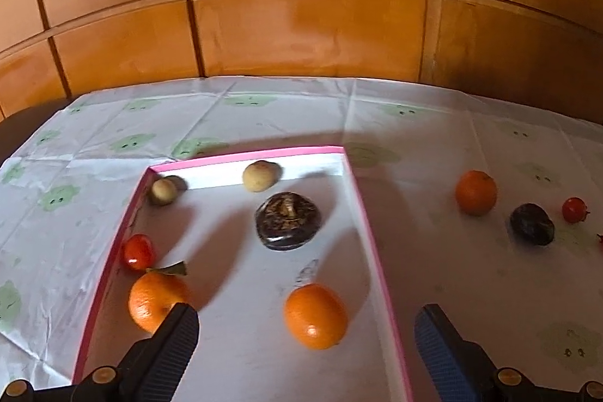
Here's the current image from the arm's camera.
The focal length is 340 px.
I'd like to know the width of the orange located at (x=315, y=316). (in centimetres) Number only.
3.4

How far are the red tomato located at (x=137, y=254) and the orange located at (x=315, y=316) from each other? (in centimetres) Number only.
14.0

